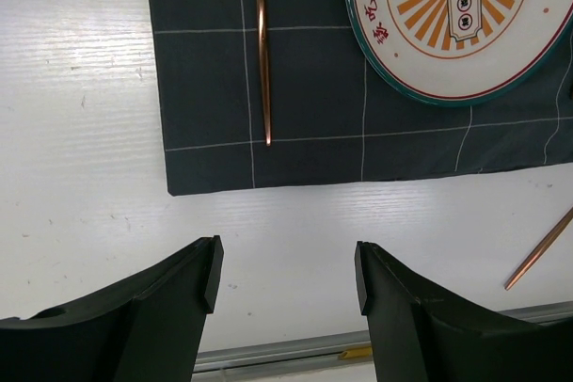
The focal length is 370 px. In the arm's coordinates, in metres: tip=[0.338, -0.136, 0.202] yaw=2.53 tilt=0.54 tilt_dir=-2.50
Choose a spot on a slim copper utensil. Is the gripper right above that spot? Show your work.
Slim copper utensil: at (571, 213)
Spot straight below the gripper: (255, 148)
Gap right in the image: about 0.351 m
Gap up in the image: about -0.085 m
Image right, in the arm's axes = (cos(yaw), sin(yaw)) = (cos(2.53), sin(2.53)) = (-0.819, 0.574)
Image up, in the arm's axes = (-sin(yaw), cos(yaw)) = (-0.574, -0.819)
Move = gap right * image right + gap up * image up = 0.351 * (-0.819, 0.574) + (-0.085) * (-0.574, -0.819) = (-0.239, 0.271) m
New position = tip + move = (0.338, -0.136) + (-0.239, 0.271) = (0.099, 0.135) m
Distance to move = sqrt((-0.239)^2 + 0.271^2) = 0.361 m
Lined up (within 0.02 m)? 0.361 >= 0.02, so no
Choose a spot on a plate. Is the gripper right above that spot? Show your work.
Plate: at (450, 40)
Spot straight below the gripper: (255, 148)
Gap right in the image: about 0.165 m
Gap up in the image: about 0.087 m
Image right, in the arm's axes = (cos(yaw), sin(yaw)) = (cos(2.53), sin(2.53)) = (-0.819, 0.574)
Image up, in the arm's axes = (-sin(yaw), cos(yaw)) = (-0.574, -0.819)
Move = gap right * image right + gap up * image up = 0.165 * (-0.819, 0.574) + 0.087 * (-0.574, -0.819) = (-0.185, 0.023) m
New position = tip + move = (0.338, -0.136) + (-0.185, 0.023) = (0.153, -0.113) m
Distance to move = sqrt((-0.185)^2 + 0.023^2) = 0.186 m
Lined up (within 0.02 m)? 0.186 >= 0.02, so no
